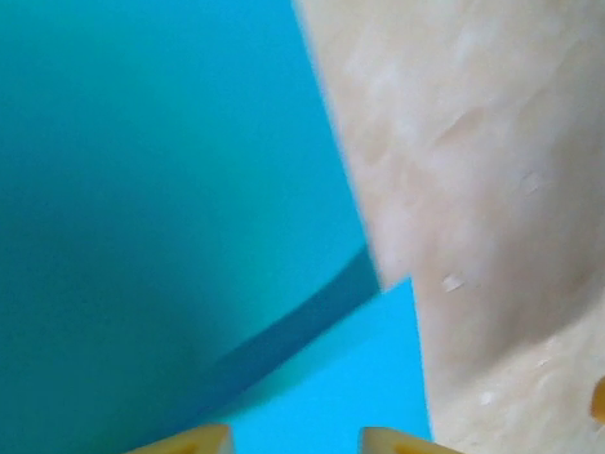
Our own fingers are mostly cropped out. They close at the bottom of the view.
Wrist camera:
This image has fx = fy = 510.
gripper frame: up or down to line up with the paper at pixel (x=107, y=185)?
up
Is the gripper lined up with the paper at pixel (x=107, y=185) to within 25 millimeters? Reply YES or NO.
NO
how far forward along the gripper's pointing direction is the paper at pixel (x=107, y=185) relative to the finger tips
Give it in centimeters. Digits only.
1.5
